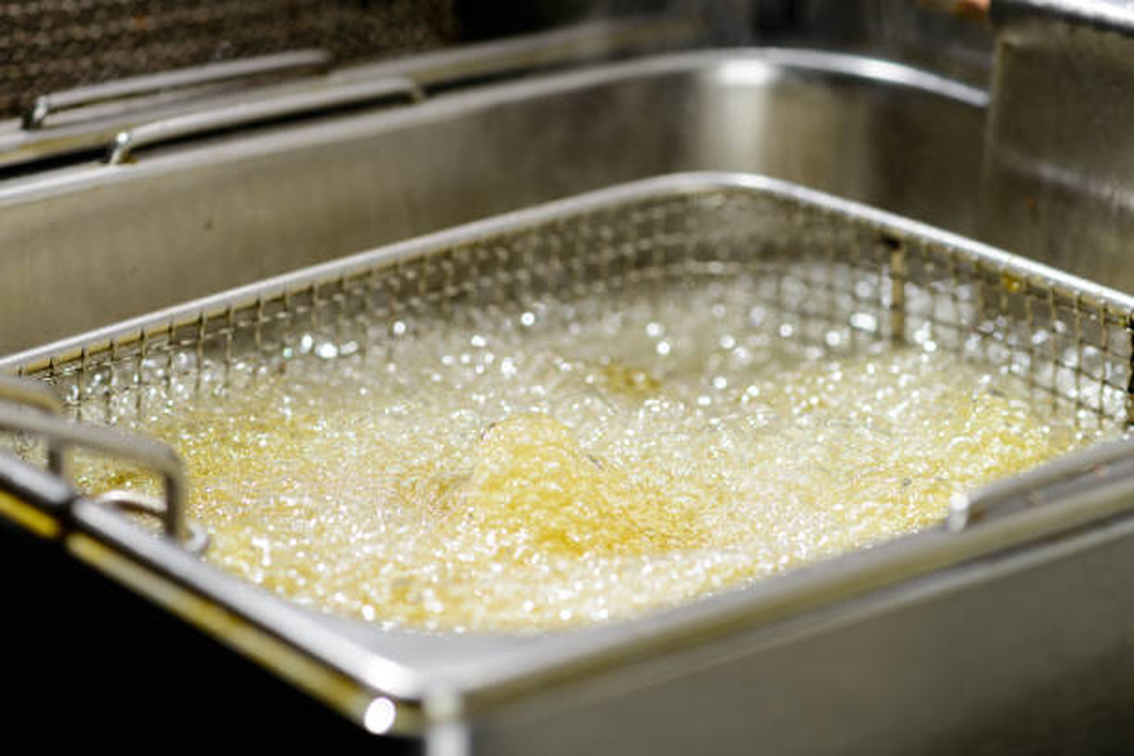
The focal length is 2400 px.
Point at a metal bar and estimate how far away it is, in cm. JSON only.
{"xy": [258, 113], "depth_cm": 78.3}
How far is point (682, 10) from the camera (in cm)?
91.6
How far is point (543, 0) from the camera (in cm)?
89.7
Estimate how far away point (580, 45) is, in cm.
89.3
